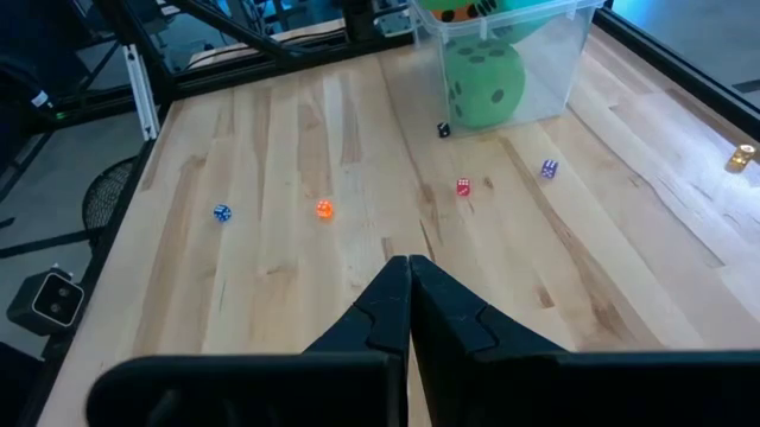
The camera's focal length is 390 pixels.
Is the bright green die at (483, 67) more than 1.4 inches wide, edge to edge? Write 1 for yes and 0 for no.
1
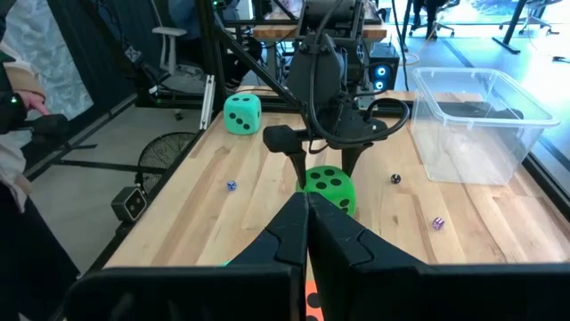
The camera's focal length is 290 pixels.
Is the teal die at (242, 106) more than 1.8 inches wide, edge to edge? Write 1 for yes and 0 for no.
1
